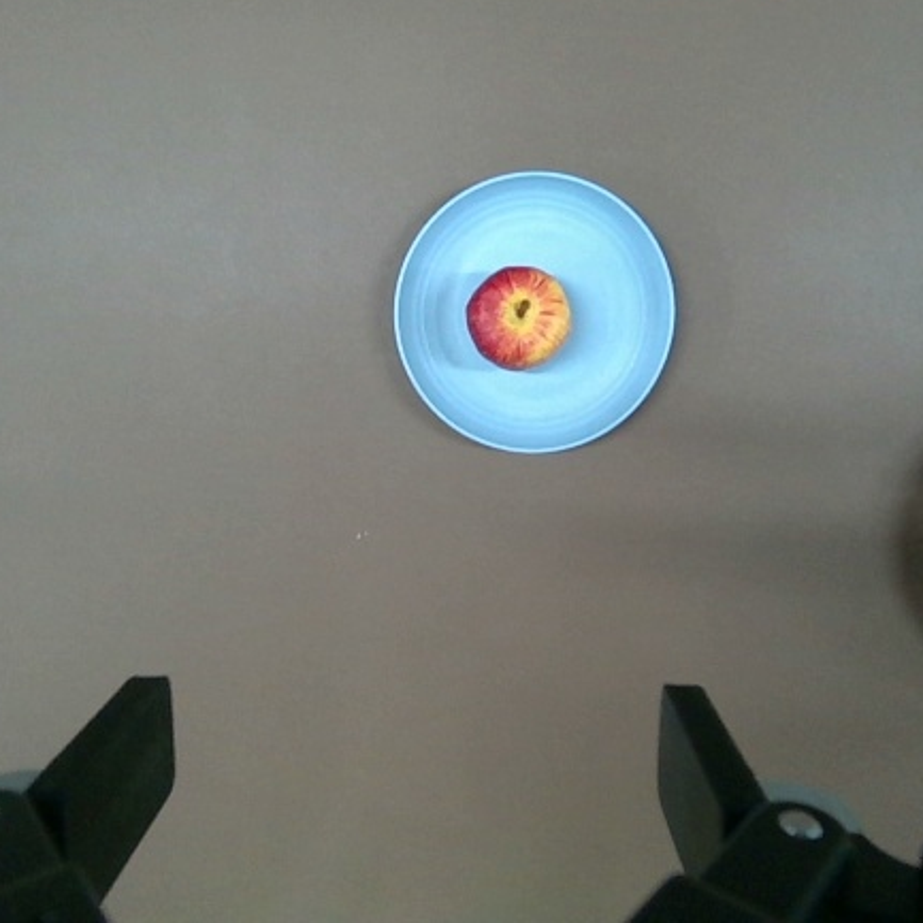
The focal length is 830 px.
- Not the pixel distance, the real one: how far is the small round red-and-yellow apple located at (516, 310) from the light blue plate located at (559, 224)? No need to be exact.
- Approximately 4 inches.
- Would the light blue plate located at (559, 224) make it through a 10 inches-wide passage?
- yes
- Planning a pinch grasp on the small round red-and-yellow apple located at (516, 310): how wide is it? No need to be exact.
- About 3 inches, judging by the image.
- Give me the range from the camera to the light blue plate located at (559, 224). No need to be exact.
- Maybe 23 inches.
